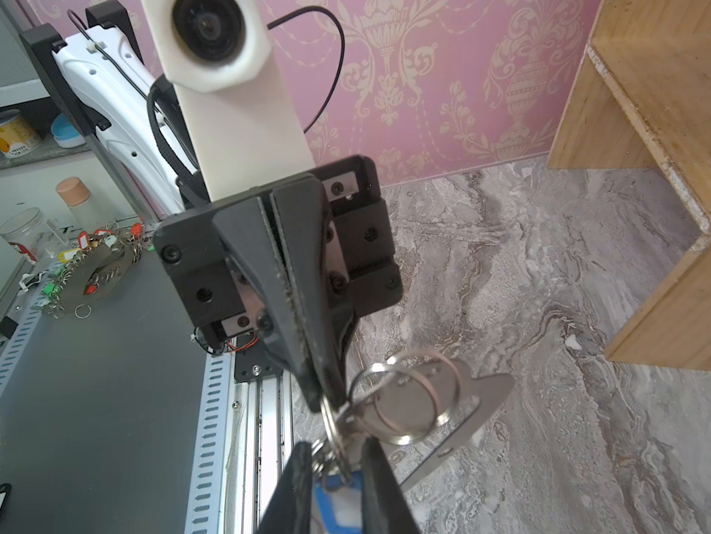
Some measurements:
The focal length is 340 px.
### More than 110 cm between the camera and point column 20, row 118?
No

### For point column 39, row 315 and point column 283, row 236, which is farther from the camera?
point column 39, row 315

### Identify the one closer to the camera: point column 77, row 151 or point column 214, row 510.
point column 214, row 510

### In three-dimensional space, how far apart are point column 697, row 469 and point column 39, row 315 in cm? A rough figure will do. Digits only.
98

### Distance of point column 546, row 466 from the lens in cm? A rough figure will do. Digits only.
40

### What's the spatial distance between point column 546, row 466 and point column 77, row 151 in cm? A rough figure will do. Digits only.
93

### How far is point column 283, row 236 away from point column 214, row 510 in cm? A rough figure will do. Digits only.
41

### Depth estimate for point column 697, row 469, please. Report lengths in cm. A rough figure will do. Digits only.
39

